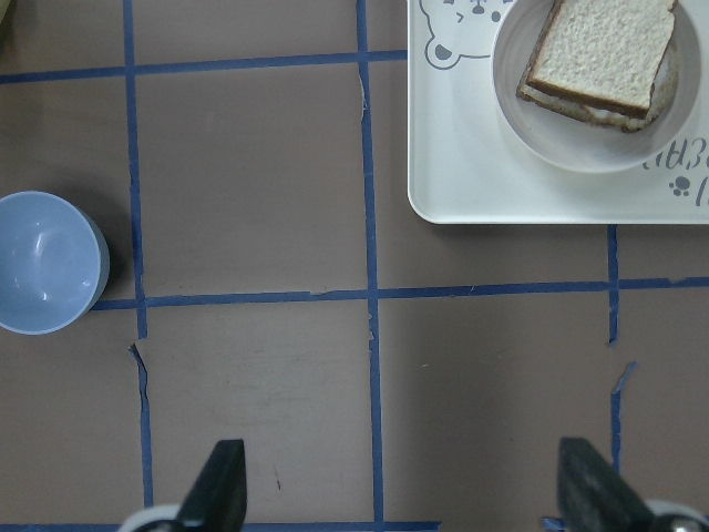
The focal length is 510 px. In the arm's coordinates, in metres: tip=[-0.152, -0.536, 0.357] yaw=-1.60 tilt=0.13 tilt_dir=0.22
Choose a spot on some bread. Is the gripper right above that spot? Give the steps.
Bread: pixel (604, 63)
Spot straight below the gripper: (385, 330)
Gap right in the image ~ 0.204 m
Gap up in the image ~ 0.245 m
Image right, in the arm's axes = (cos(yaw), sin(yaw)) = (cos(-1.60), sin(-1.60)) = (-0.029, -1.000)
Image up, in the arm's axes = (-sin(yaw), cos(yaw)) = (1.000, -0.029)
Move = gap right * image right + gap up * image up = 0.204 * (-0.029, -1.000) + 0.245 * (1.000, -0.029) = (0.239, -0.211) m
Target = tip + move = (-0.152, -0.536) + (0.239, -0.211) = (0.087, -0.747) m
Distance to move = sqrt(0.239**2 + (-0.211)**2) = 0.319 m
Lined up (within 0.02 m)? 0.319 >= 0.02, so no
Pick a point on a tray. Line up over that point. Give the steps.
Tray: pixel (473, 174)
Spot straight below the gripper: (385, 330)
Gap right in the image ~ 0.091 m
Gap up in the image ~ 0.155 m
Image right, in the arm's axes = (cos(yaw), sin(yaw)) = (cos(-1.60), sin(-1.60)) = (-0.029, -1.000)
Image up, in the arm's axes = (-sin(yaw), cos(yaw)) = (1.000, -0.029)
Move = gap right * image right + gap up * image up = 0.091 * (-0.029, -1.000) + 0.155 * (1.000, -0.029) = (0.152, -0.095) m
Target = tip + move = (-0.152, -0.536) + (0.152, -0.095) = (0.000, -0.631) m
Distance to move = sqrt(0.152**2 + (-0.095)**2) = 0.179 m
Lined up to begin with (within 0.02 m)? 0.179 >= 0.02, so no
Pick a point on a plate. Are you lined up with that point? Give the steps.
Plate: pixel (572, 144)
Spot straight below the gripper: (385, 330)
Gap right in the image ~ 0.189 m
Gap up in the image ~ 0.183 m
Image right, in the arm's axes = (cos(yaw), sin(yaw)) = (cos(-1.60), sin(-1.60)) = (-0.029, -1.000)
Image up, in the arm's axes = (-sin(yaw), cos(yaw)) = (1.000, -0.029)
Move = gap right * image right + gap up * image up = 0.189 * (-0.029, -1.000) + 0.183 * (1.000, -0.029) = (0.178, -0.194) m
Target = tip + move = (-0.152, -0.536) + (0.178, -0.194) = (0.026, -0.730) m
Distance to move = sqrt(0.178**2 + (-0.194)**2) = 0.263 m
Lined up (within 0.02 m)? 0.263 >= 0.02, so no
